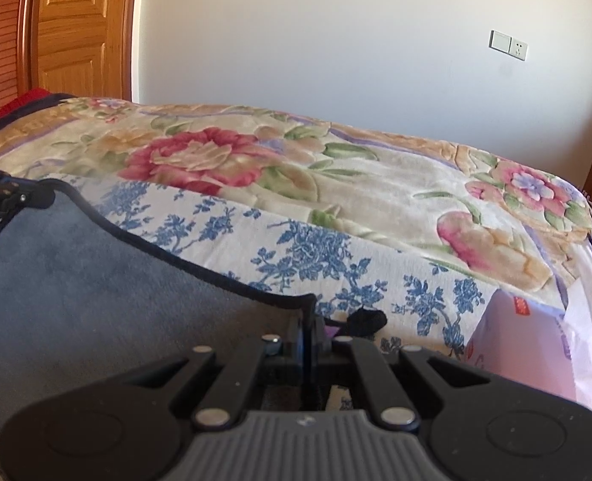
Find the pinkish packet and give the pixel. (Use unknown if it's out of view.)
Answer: [530, 345]
